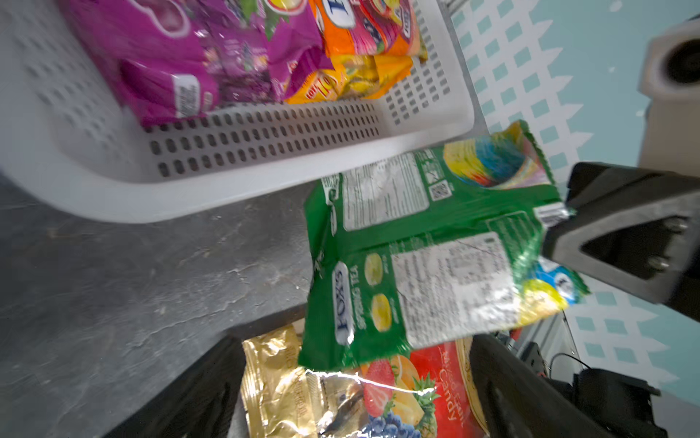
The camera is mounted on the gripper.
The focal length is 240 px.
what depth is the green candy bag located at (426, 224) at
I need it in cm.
Roughly 15.3 centimetres.

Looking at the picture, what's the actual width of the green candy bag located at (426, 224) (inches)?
It measures about 6.0 inches.

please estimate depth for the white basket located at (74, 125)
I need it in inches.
About 4.1 inches from the camera.

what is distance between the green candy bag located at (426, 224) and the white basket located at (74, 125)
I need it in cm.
Around 17.8 centimetres, point to point.

